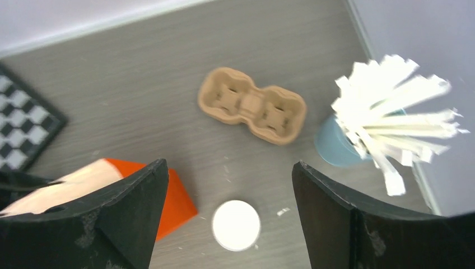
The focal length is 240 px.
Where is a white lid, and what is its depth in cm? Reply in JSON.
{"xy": [236, 221], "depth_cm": 46.6}
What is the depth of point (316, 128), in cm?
53.4
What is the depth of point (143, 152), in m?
0.556
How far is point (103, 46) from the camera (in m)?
0.626
